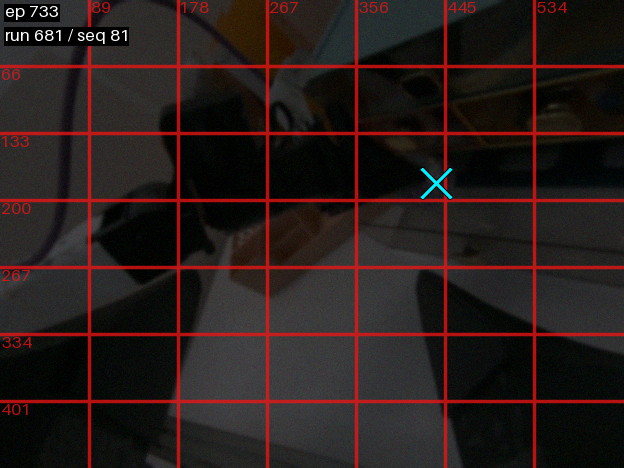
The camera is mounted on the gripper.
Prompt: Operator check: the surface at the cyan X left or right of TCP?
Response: From the hand's current position, the surface at the cyan X is to the right.

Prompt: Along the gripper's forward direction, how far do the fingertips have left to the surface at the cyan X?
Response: The remaining forward travel before the fingers are even with the surface at the cyan X is 189mm.

